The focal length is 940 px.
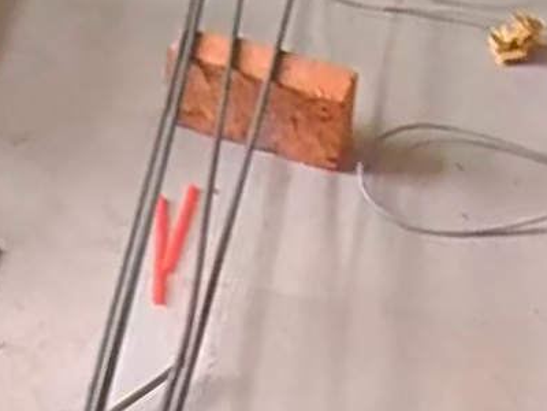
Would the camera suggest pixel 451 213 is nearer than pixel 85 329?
No

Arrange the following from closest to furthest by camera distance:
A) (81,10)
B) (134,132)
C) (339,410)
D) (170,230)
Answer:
(339,410), (170,230), (134,132), (81,10)

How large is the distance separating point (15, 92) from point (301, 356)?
1.463 ft

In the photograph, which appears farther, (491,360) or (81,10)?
(81,10)

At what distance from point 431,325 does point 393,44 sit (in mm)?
360

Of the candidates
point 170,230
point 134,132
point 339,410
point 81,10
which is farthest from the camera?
point 81,10

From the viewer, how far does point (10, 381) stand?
784 mm

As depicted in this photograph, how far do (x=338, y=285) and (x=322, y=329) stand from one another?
5.0 cm

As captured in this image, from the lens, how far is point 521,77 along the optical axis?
1.049m

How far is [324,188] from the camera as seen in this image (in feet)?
3.035

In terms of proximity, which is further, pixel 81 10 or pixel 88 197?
pixel 81 10

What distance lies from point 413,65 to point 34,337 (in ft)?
1.682

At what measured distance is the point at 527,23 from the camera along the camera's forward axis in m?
1.035

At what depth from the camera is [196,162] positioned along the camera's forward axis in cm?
92.4

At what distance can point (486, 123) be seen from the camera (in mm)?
1038

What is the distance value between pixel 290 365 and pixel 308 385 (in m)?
0.024

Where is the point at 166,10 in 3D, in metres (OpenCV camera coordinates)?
(-0.123, -0.223, 1.078)

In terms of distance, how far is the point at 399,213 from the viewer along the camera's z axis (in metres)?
0.910

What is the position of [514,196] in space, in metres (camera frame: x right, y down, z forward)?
(0.235, -0.009, 0.922)

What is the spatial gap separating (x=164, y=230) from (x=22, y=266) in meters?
0.134

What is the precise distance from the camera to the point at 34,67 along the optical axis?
1042 millimetres

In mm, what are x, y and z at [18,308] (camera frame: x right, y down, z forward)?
(-225, 91, 831)

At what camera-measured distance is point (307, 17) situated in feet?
3.710
